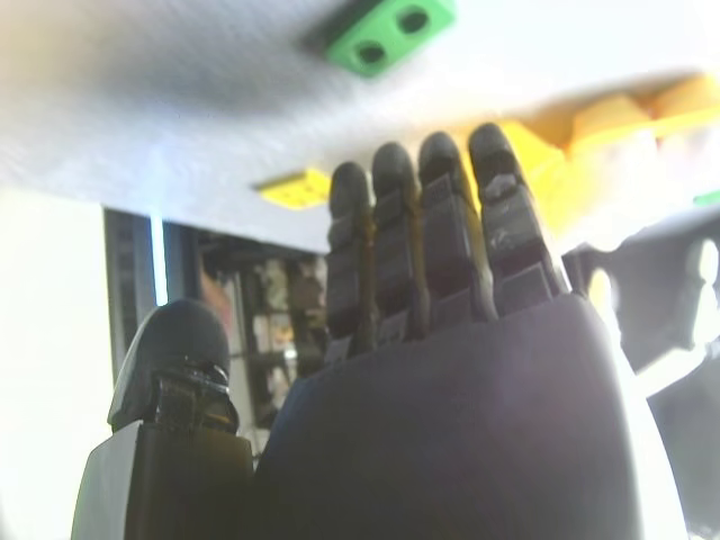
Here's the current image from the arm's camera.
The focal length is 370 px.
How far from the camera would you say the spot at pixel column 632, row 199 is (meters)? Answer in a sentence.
The depth at the spot at pixel column 632, row 199 is 0.211 meters.
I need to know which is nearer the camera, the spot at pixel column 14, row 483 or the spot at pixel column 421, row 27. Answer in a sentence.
Between the spot at pixel column 14, row 483 and the spot at pixel column 421, row 27, the one that comes first in depth is the spot at pixel column 421, row 27.
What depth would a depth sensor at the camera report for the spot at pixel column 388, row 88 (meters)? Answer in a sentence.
The distance between the lens and the spot at pixel column 388, row 88 is 0.173 meters.
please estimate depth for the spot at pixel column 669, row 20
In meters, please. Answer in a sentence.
By my estimate, the spot at pixel column 669, row 20 is 0.153 meters from the camera.
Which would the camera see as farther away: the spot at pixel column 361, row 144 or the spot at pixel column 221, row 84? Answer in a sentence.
In terms of distance to the camera, between the spot at pixel column 361, row 144 and the spot at pixel column 221, row 84 the larger belongs to the spot at pixel column 361, row 144.
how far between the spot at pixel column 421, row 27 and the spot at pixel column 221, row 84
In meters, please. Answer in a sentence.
Taking depth into account, the spot at pixel column 421, row 27 and the spot at pixel column 221, row 84 are 0.086 meters apart.
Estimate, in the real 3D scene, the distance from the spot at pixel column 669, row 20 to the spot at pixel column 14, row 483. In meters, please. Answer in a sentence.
Going straight from the spot at pixel column 669, row 20 to the spot at pixel column 14, row 483 covers 0.595 meters.
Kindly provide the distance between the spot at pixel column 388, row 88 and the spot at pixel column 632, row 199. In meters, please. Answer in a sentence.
A string stretched from the spot at pixel column 388, row 88 to the spot at pixel column 632, row 199 would measure 0.151 meters.
